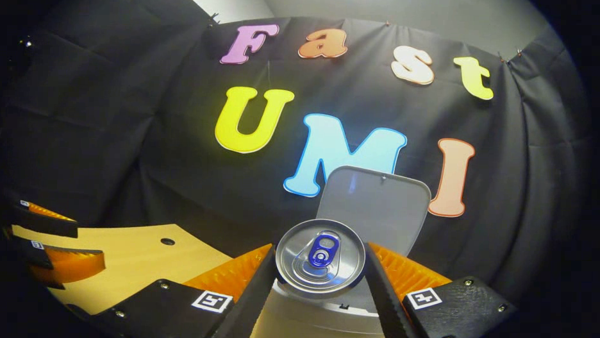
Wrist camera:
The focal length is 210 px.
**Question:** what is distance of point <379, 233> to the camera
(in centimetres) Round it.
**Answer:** I'd estimate 31 cm.

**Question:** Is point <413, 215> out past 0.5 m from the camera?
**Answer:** No

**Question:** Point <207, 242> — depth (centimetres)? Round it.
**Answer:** It's roughly 70 cm from the lens.

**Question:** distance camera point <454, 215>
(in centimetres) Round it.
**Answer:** Point <454, 215> sits about 50 cm away.

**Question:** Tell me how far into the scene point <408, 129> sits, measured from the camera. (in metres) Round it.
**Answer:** That's 0.57 m.

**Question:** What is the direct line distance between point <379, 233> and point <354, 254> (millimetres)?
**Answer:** I get 206 mm.

